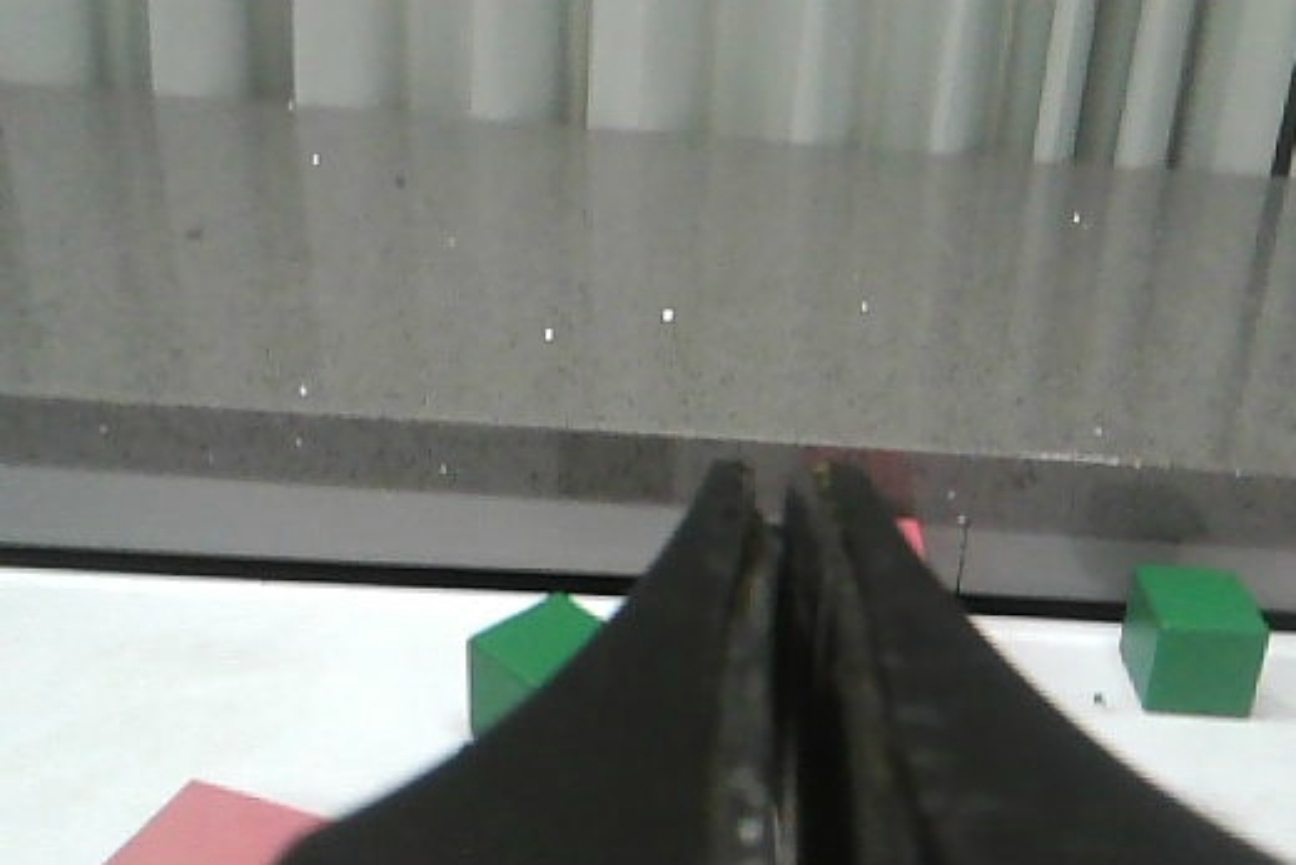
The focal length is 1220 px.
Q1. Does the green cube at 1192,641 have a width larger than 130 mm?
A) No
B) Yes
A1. A

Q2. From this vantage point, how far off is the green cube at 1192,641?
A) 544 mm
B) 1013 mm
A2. A

